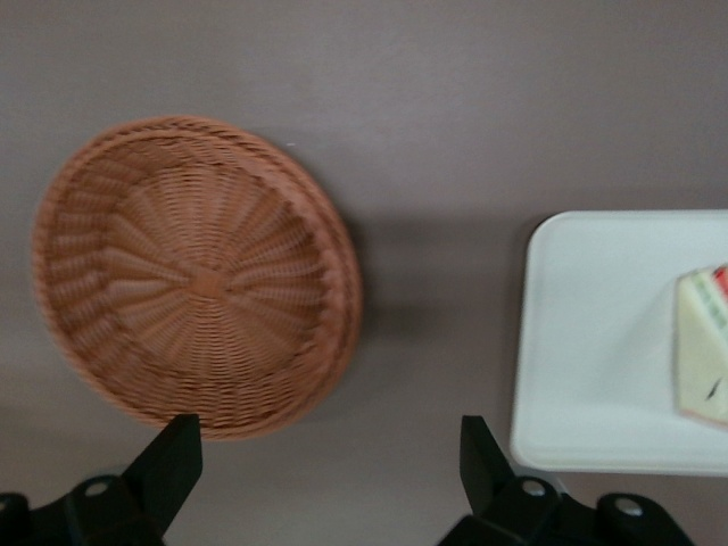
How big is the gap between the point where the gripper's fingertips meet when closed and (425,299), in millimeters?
270

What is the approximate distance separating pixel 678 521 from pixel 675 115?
16.45 inches

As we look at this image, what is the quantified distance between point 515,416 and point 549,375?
0.06m

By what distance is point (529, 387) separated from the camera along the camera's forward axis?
0.44m

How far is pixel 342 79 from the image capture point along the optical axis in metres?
0.37

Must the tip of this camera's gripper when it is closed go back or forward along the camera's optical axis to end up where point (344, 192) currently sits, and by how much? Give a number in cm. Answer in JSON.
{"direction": "forward", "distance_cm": 23.5}

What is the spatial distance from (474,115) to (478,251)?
11.9 centimetres

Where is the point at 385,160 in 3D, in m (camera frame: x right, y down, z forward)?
(0.016, -0.104, 0.388)

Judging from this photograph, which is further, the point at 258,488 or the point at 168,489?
the point at 258,488

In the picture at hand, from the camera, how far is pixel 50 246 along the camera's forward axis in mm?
381

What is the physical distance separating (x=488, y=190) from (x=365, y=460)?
31.0cm

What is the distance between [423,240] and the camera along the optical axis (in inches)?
15.99

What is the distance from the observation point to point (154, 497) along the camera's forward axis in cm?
11.6

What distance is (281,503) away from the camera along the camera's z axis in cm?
50.5

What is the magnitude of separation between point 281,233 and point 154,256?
0.13 meters

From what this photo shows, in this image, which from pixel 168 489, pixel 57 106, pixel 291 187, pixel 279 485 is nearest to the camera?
pixel 168 489

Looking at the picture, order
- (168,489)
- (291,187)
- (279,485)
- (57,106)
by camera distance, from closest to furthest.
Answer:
(168,489), (291,187), (57,106), (279,485)

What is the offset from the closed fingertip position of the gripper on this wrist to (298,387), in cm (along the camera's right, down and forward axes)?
(-5.3, 5.0, 25.3)

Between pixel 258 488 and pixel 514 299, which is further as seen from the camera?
pixel 258 488

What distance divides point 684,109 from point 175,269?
467 millimetres

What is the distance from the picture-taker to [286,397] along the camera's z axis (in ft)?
1.37

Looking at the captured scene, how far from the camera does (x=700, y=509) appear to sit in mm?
466

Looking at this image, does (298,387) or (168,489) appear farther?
(298,387)

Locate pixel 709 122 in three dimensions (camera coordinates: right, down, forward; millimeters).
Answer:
(281, -129, 361)

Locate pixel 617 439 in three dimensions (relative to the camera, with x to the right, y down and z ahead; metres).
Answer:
(0.256, 0.164, 0.448)

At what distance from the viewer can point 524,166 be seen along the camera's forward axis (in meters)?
0.38

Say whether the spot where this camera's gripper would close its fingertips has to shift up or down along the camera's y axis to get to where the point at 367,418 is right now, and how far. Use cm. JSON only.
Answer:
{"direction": "down", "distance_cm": 9.4}
